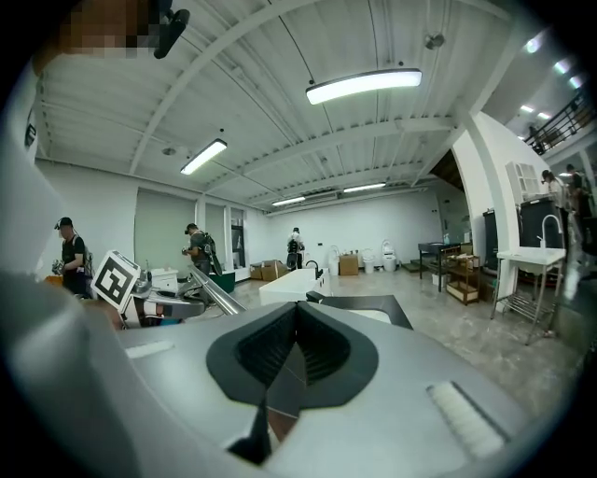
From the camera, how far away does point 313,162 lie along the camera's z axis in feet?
9.743

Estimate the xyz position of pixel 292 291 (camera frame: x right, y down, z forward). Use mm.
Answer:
(-73, 731, 1701)

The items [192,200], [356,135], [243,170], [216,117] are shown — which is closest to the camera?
[216,117]

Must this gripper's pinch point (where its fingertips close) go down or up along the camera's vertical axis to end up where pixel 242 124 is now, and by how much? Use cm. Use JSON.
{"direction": "up", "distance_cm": 164.5}

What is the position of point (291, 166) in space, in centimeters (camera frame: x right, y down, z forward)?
(-15.4, -156.1, 306.6)

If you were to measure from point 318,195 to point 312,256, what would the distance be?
89.43 inches

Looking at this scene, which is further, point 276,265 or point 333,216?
point 333,216

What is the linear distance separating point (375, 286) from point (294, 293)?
2.341 m

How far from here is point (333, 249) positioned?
4863 mm

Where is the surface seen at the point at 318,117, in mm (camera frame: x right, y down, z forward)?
(296, -1695, 1682)

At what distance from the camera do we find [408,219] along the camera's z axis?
4112 millimetres

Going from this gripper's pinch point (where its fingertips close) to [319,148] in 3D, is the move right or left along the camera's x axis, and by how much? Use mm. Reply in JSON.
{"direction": "right", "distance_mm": 370}

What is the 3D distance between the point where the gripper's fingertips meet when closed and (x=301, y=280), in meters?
2.176

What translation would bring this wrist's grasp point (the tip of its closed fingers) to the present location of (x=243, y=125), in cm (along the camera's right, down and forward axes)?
(-79.1, -165.0, 158.4)

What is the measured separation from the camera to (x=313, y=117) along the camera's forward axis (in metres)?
1.676

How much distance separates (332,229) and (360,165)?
2.489m

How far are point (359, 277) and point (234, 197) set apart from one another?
15.358ft

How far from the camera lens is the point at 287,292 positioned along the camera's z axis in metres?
1.685

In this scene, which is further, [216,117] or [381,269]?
[381,269]

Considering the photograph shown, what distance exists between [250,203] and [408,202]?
5.580 metres

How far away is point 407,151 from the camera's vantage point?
7.851 ft

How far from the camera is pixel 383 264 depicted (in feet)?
13.760

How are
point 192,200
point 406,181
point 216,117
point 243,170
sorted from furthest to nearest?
point 406,181 → point 192,200 → point 243,170 → point 216,117

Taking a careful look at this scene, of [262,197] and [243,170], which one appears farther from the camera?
[262,197]

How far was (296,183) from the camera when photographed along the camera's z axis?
4.022 meters

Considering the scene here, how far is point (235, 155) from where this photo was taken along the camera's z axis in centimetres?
236.3

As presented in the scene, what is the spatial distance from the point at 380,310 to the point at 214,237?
14.349 feet
